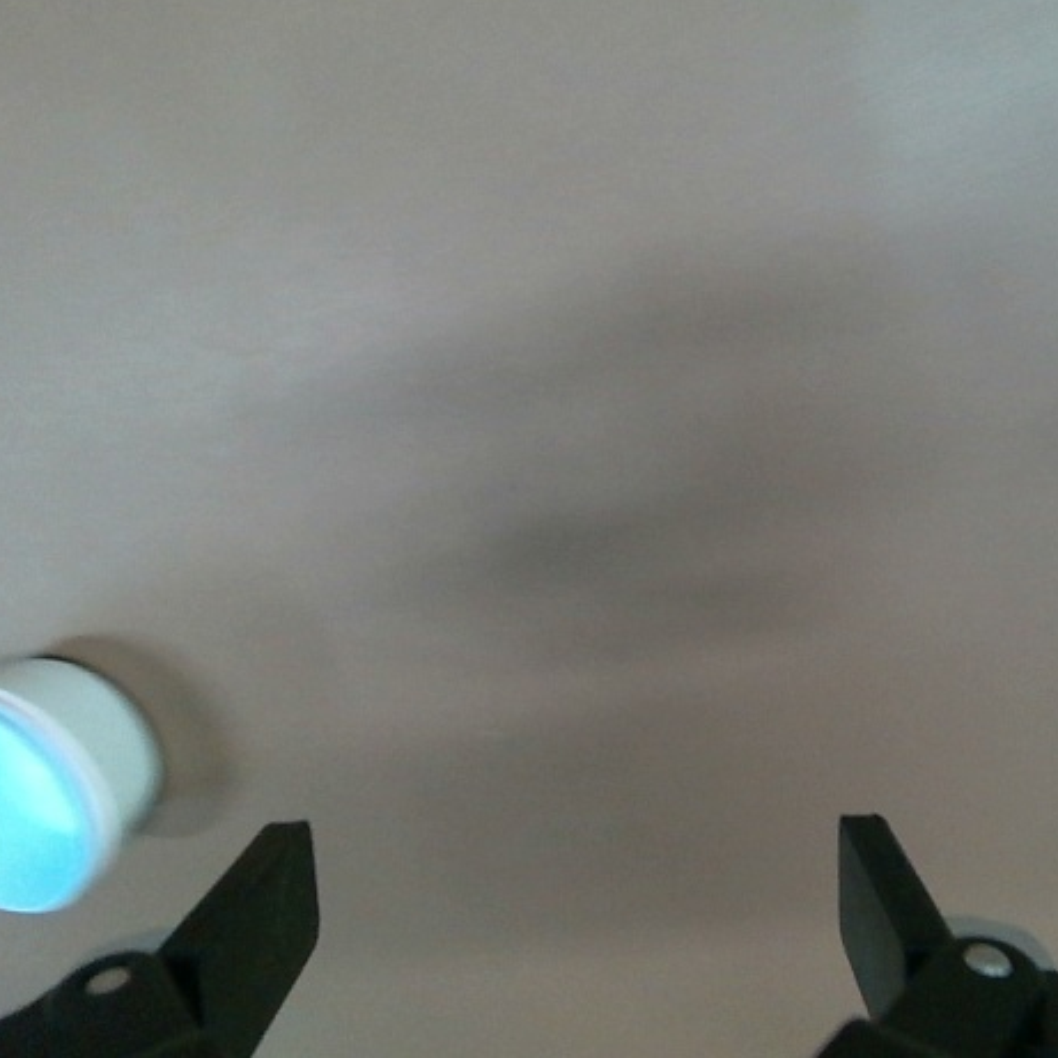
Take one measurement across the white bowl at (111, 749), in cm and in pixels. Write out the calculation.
Actual span ≈ 12.2 cm
Edges: (30, 657), (30, 912)
Span in pixels = 912 − 657 = 255 px
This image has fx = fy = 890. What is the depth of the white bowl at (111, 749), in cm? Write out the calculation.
Depth = focal length × actual span ÷ span in pixels = 890 × 12.2 ÷ 255 = 42.6 cm
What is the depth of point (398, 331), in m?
0.358
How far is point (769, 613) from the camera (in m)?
0.359
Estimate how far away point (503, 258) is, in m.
0.337
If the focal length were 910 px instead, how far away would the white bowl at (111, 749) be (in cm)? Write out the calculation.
Depth = focal length × actual span ÷ span in pixels = 910 × 12.2 ÷ 255 = 43.5 cm
